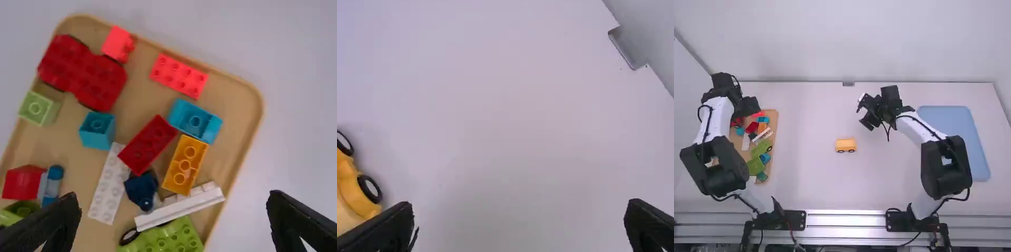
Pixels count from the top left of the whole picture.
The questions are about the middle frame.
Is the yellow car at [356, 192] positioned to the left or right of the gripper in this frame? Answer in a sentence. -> Relative to my fingers, the yellow car at [356, 192] is on my left.
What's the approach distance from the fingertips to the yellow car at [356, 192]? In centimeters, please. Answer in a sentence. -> Along where the gripper points, the separation between its tips and the yellow car at [356, 192] is 5.9 cm.
